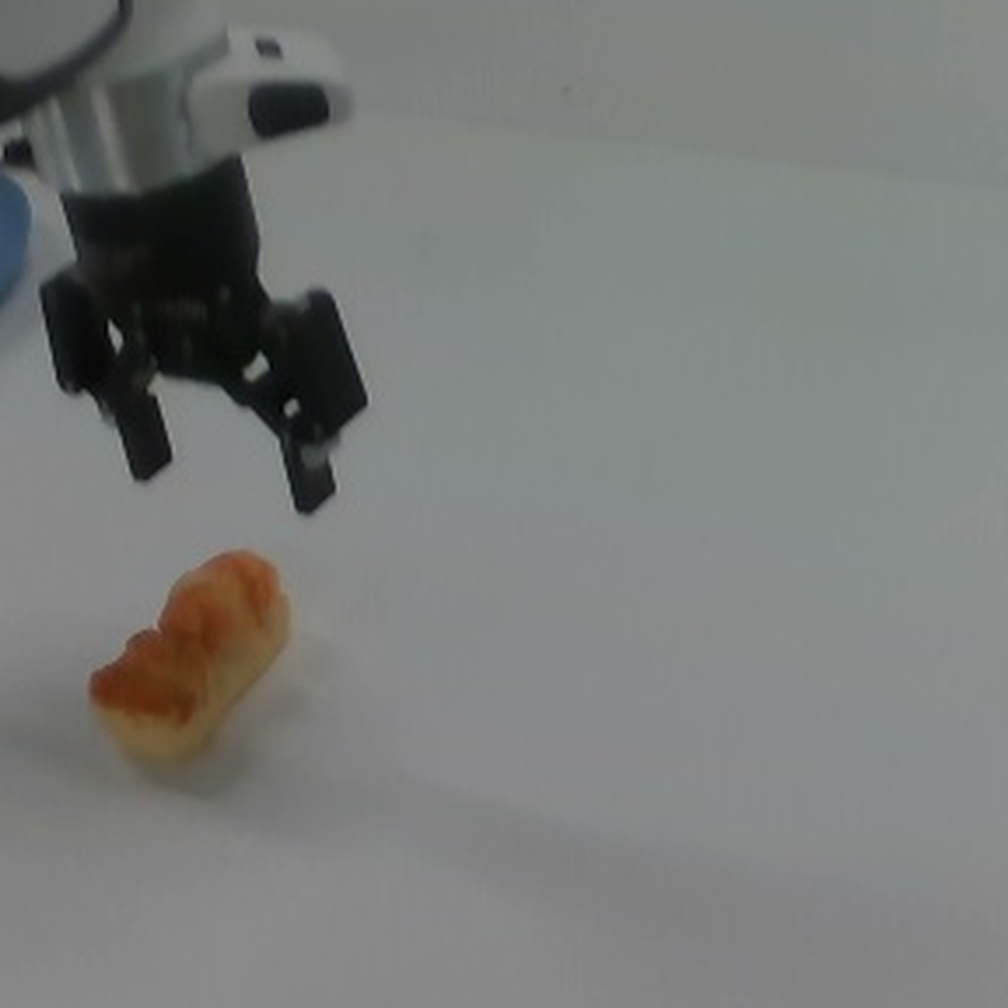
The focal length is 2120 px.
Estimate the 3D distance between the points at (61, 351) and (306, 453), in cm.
12.6
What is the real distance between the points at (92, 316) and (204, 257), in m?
0.097
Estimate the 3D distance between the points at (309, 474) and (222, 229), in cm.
11.8
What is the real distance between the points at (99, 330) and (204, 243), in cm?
11.6
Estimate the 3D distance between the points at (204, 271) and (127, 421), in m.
0.119
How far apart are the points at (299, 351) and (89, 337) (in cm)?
12.8
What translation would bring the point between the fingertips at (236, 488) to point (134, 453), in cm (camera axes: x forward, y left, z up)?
0.5, 4.6, 1.5
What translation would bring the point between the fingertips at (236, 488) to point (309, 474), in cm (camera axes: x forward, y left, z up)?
-4.0, -3.8, 1.1
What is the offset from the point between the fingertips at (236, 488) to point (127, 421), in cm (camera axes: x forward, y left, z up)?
-0.2, 4.8, 3.0
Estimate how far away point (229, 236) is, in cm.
86.7
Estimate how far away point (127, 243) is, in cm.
84.8
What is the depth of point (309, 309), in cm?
87.1
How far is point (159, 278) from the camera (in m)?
0.855
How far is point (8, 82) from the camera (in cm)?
73.2
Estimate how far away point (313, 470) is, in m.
0.906
